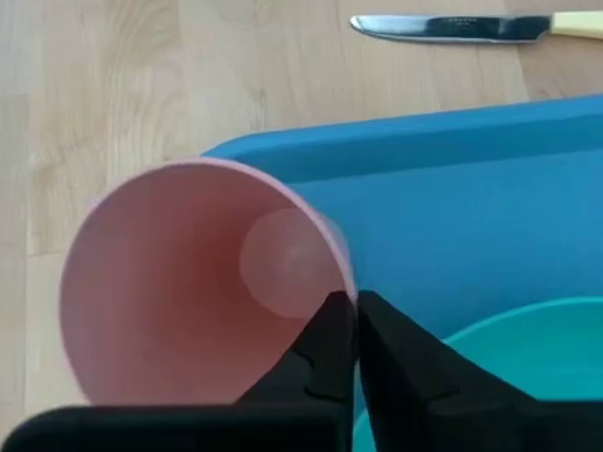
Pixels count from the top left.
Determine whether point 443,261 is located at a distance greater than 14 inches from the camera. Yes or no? No
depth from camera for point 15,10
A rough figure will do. 10 inches
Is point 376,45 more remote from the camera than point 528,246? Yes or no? Yes
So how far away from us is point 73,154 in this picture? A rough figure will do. 9 inches
